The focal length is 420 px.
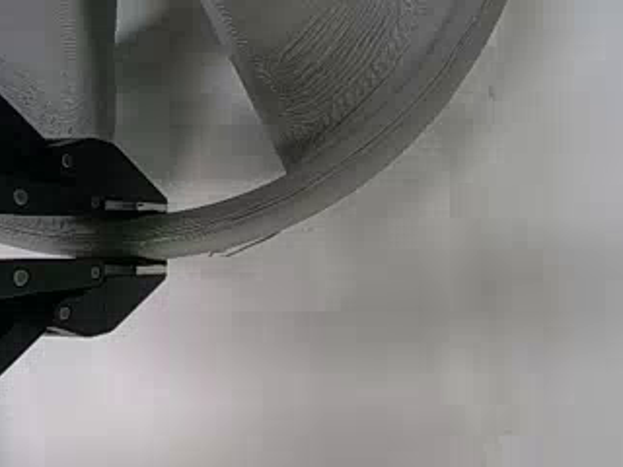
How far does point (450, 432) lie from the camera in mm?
206

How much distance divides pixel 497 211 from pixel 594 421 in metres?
0.118

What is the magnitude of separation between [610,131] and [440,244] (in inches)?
4.06

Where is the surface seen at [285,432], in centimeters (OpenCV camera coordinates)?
(-1.3, 10.0, 21.0)

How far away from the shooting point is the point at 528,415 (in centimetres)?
20.4

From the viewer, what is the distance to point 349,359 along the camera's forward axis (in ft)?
0.683

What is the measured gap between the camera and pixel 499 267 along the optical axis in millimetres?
204

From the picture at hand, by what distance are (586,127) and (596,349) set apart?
112 millimetres

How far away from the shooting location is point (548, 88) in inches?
8.02

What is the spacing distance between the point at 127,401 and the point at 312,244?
12.3 cm

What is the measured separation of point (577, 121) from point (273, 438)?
0.221m

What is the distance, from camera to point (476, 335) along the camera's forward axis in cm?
20.5

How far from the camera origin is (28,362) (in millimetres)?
219

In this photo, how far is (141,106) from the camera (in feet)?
0.698

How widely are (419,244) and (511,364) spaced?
3.00 inches

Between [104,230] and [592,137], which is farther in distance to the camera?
[592,137]

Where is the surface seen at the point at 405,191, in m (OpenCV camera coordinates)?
(0.047, -0.021, 0.207)

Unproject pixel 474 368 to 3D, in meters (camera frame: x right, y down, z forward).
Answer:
(0.081, 0.068, 0.205)

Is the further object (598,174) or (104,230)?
(598,174)

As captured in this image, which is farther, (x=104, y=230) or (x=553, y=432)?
(x=553, y=432)

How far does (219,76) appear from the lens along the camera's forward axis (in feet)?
0.687
